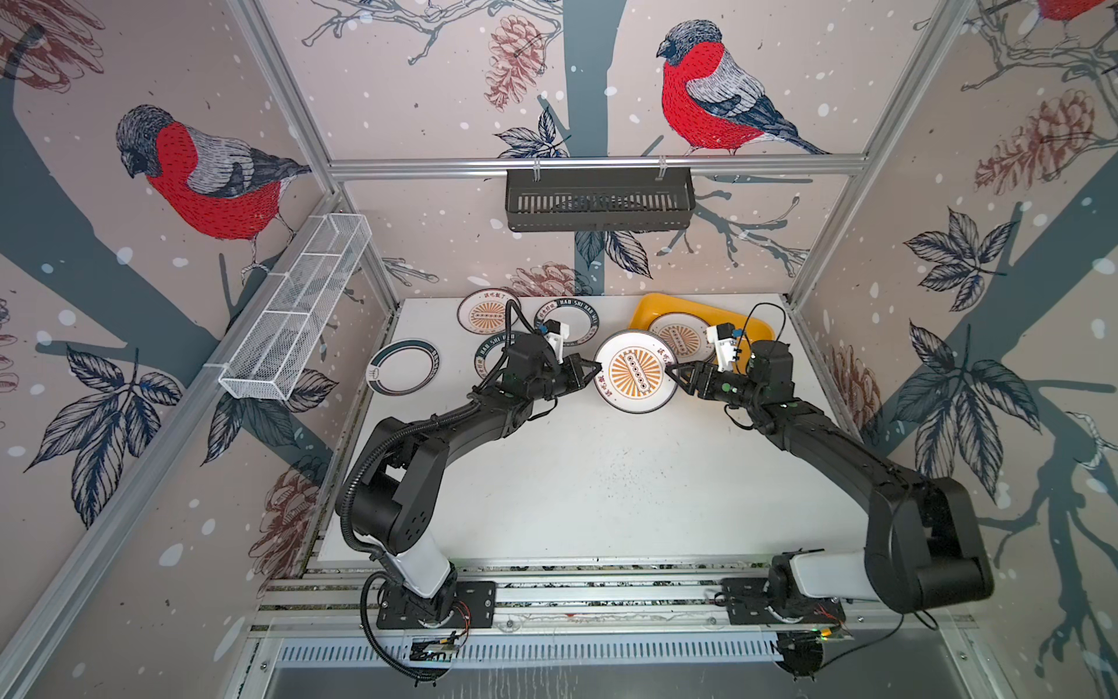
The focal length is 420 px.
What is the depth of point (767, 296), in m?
1.23
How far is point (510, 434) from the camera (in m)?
0.69
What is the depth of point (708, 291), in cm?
125.4
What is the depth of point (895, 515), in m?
0.43
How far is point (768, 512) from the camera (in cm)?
85.6
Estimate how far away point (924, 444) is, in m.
0.81
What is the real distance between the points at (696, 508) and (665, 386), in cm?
25.1
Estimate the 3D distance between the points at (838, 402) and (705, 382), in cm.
53.7
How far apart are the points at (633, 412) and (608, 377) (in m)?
0.09
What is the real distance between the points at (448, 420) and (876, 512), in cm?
50.8
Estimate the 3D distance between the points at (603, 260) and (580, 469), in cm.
57.1
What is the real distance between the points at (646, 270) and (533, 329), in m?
0.52
